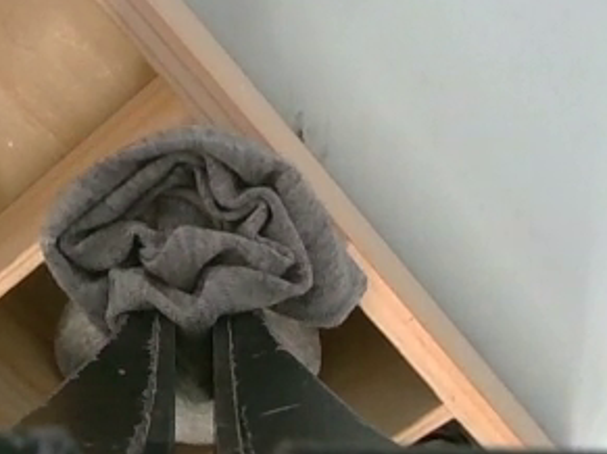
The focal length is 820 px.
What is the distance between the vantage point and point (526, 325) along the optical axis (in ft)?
0.729

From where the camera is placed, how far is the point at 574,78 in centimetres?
19.8

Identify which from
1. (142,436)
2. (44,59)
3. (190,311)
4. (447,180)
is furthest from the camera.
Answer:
(447,180)

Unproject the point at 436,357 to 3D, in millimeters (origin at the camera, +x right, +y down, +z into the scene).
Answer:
(25, 25, 161)

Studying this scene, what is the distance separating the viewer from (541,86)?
198 millimetres

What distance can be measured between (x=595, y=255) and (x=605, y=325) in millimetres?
21

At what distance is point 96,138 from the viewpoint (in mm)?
186

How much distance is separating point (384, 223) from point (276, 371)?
11.4cm

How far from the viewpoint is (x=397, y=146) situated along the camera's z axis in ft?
0.654

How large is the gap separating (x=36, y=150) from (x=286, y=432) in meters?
0.132

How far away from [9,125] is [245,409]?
4.98 inches

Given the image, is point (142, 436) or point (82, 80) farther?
point (82, 80)

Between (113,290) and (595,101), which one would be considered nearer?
(113,290)

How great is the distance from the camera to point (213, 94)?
13.8cm

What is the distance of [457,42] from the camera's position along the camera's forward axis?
19.1 cm

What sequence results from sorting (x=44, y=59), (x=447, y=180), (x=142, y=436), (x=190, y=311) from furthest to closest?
(x=447, y=180) → (x=44, y=59) → (x=190, y=311) → (x=142, y=436)

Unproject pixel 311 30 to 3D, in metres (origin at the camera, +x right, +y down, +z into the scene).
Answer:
(0.002, -0.045, 0.186)

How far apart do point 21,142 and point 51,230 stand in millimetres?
70

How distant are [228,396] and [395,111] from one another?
12.0 cm

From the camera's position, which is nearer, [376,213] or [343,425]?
[343,425]

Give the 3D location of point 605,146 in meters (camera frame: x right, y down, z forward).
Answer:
(0.072, -0.020, 0.206)

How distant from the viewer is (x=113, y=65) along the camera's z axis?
0.184 metres

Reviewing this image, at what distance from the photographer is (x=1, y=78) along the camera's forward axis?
0.181 m
